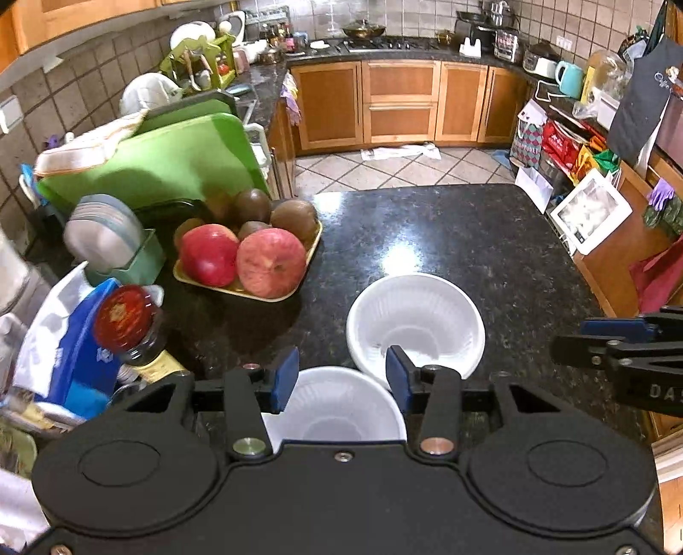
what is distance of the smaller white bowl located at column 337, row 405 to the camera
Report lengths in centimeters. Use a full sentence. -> In this image, the depth of the smaller white bowl located at column 337, row 405 is roughly 27.6 centimeters.
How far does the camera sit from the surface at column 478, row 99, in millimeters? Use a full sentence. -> The estimated depth of the surface at column 478, row 99 from the camera is 2065 millimeters.
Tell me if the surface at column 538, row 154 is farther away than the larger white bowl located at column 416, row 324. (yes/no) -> yes
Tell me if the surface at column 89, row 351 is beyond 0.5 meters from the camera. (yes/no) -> no
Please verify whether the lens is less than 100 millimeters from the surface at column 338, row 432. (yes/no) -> no
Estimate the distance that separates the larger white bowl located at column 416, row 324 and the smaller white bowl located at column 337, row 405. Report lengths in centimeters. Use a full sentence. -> The vector from the larger white bowl located at column 416, row 324 to the smaller white bowl located at column 337, row 405 has a length of 12.3 centimeters.
